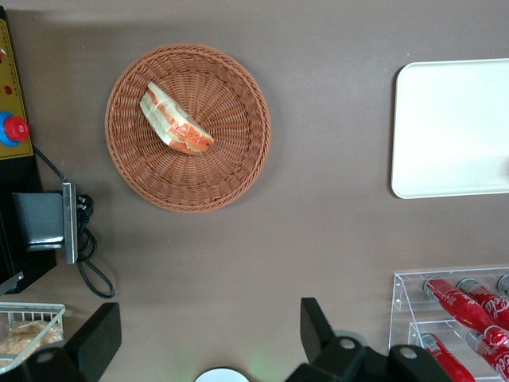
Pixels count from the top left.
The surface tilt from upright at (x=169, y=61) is 36°.
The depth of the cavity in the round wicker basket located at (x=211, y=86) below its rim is 0.048 metres.
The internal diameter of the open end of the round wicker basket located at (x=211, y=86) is 0.274 metres.
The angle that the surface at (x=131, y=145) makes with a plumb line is 41°.
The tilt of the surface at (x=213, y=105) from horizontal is 4°.
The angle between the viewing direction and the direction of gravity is 12°.
